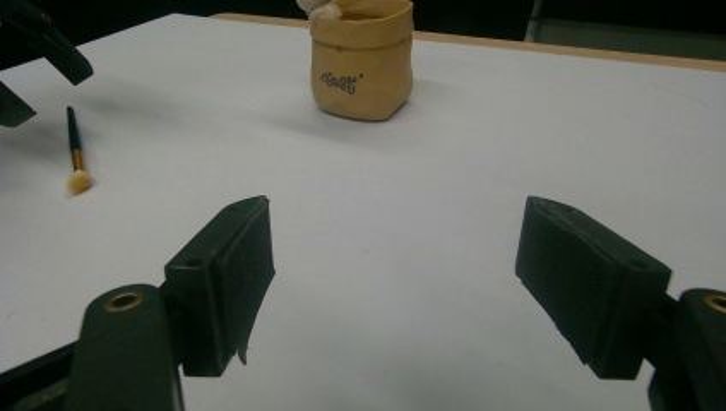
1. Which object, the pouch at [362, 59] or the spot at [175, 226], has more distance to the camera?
the pouch at [362, 59]
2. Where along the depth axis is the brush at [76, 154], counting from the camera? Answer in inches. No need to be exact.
11 inches
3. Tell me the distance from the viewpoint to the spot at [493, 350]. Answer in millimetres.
151 millimetres
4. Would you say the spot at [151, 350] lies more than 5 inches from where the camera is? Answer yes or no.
no
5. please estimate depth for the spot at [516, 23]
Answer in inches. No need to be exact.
59 inches
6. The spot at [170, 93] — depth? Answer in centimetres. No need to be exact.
37 centimetres
